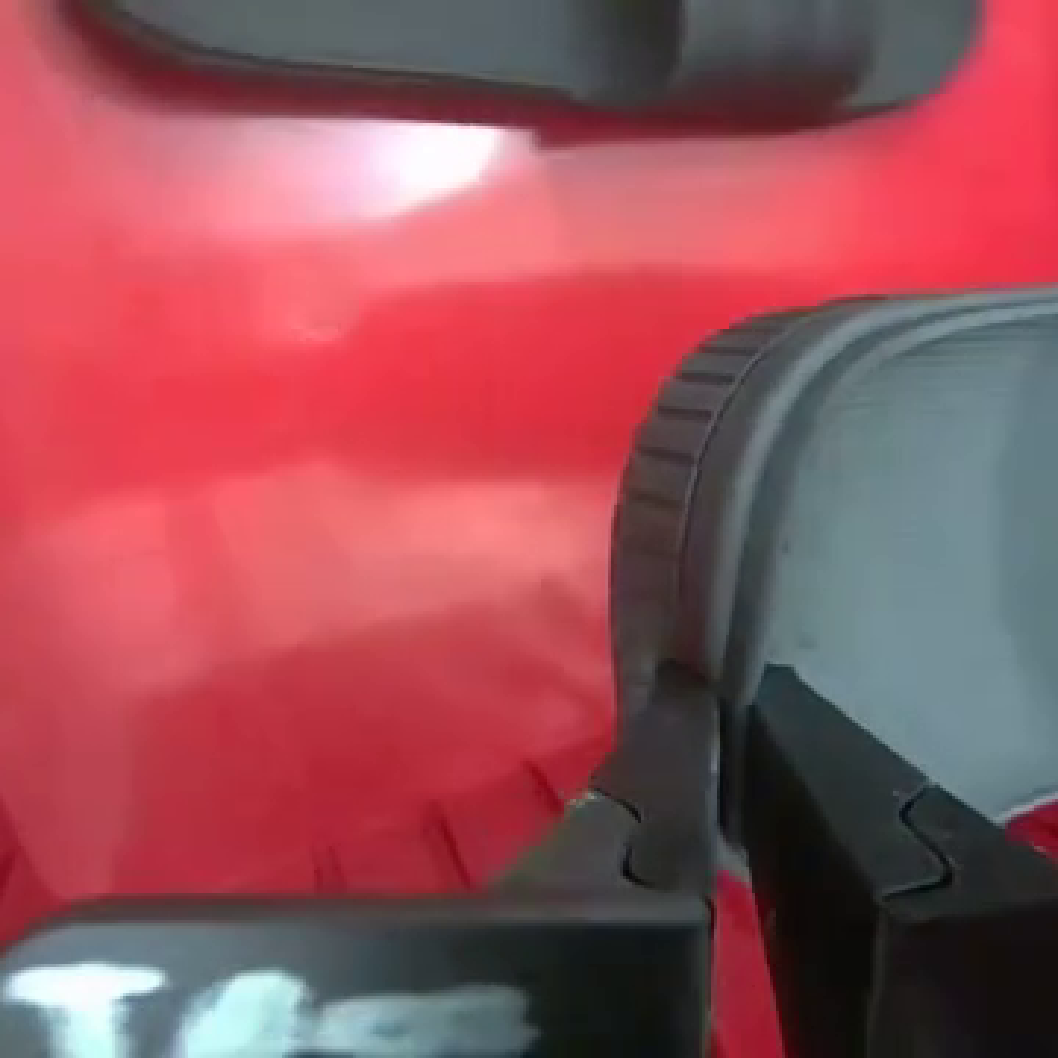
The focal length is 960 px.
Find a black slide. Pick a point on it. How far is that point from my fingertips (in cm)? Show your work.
Where the fingertips would meet: at (729, 698), depth ≈ 10.9 cm
Black slide: at (800, 60), depth ≈ 24.1 cm
Ahead = object depth − fingertip depth = 24.1 − 10.9 = 13.2 cm
Right of the fingertips ≈ 3.1 cm
Down from the fingertips ≈ -13.9 cm
Total distance = √(ahead² + right² + down²) = √(13.2² + 3.1² + (-13.9)²) = 19.4 cm
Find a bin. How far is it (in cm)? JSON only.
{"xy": [186, 357], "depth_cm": 24.2}
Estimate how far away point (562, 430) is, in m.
0.289
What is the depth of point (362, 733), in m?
0.279
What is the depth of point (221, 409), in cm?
24.8
